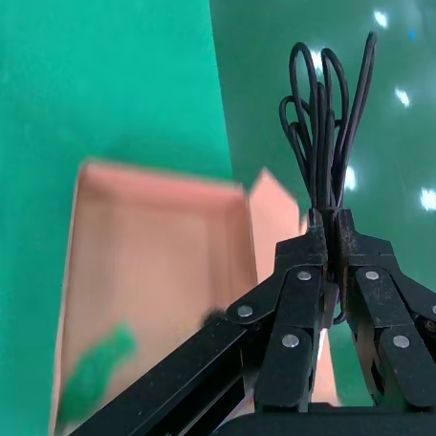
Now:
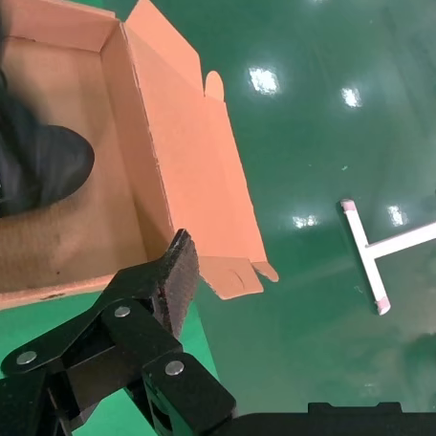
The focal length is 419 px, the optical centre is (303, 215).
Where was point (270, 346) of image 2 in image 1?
out of view
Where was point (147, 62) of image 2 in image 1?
[262, 224]
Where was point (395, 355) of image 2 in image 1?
out of view
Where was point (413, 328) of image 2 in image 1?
out of view
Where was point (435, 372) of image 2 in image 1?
out of view
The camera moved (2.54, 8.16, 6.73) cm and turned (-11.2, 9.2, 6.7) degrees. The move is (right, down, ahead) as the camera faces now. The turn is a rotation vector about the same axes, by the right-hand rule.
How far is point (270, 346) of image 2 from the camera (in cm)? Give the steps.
Match in image 1: out of view, so can't triangulate
Depth by eye ≈ 145.3 cm
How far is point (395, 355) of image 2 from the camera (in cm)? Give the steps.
Match in image 1: out of view, so can't triangulate
Depth by eye ≈ 186.4 cm
